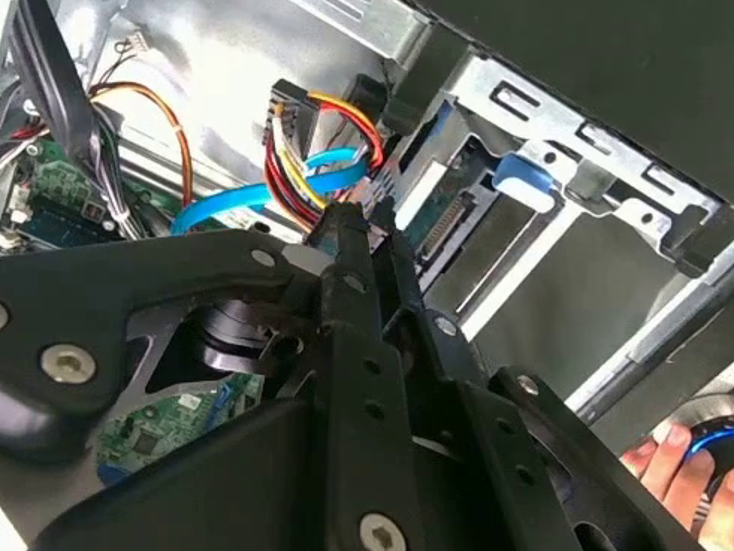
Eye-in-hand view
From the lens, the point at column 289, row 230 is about 33.1 cm away.
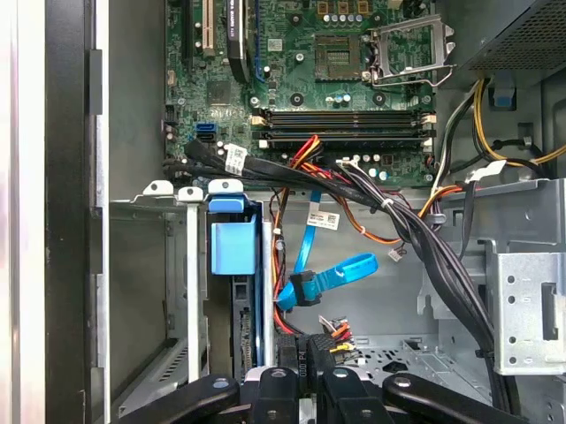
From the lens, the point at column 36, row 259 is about 33.3 cm away.
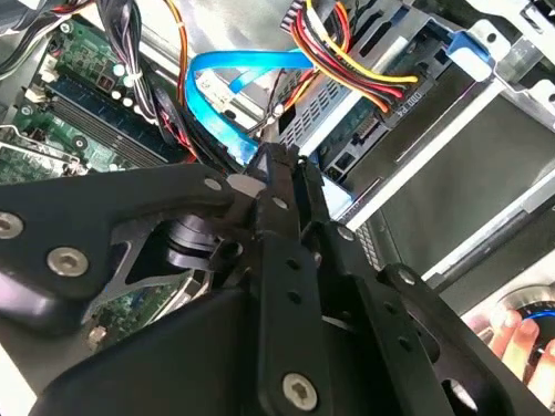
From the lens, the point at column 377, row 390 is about 7.8 cm away.
